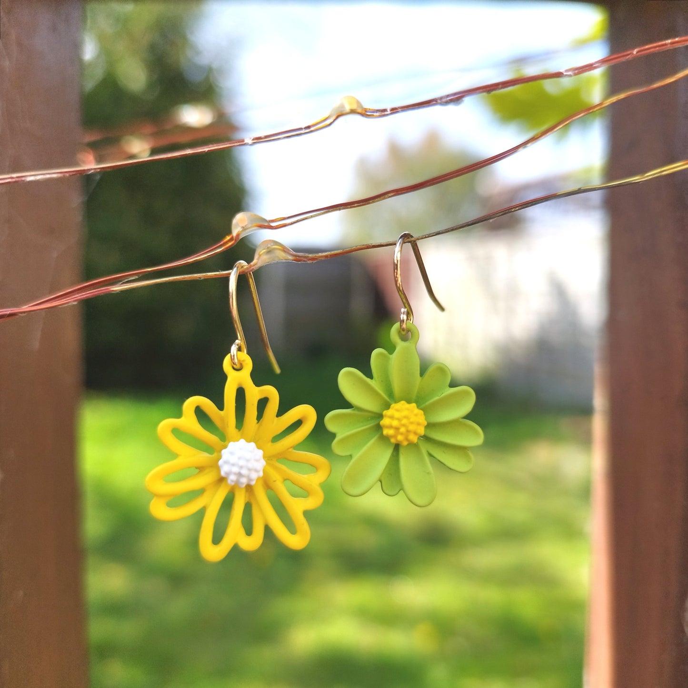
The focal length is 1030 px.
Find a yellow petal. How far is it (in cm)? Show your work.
Position in the image: (231, 523)
Edges: (208, 561), (234, 485)
Size in pixels = sqrt((234 - 208)**2 + (561 - 485)**2) = 80 px
True size ~ 1.1 cm
Distance = focal length * true size / size in pixels = 1030 * 1.1 / 80 = 14.2 cm
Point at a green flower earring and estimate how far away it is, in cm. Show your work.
Position in the image: (403, 413)
Edges: (395, 494), (411, 236)
Size in pixels = sqrt((411 - 395)**2 + (494 - 236)**2) = 258 px
True size ~ 3.8 cm
Distance = focal length * true size / size in pixels = 1030 * 3.8 / 258 = 15.2 cm
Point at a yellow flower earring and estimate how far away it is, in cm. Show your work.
Position in the image: (239, 457)
Edges: (222, 558), (245, 263)
Size in pixels = sqrt((245 - 222)**2 + (558 - 263)**2) = 296 px
True size ~ 4.2 cm
Distance = focal length * true size / size in pixels = 1030 * 4.2 / 296 = 14.6 cm
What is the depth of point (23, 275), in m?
0.167
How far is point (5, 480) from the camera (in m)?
0.162
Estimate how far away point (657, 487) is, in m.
0.179
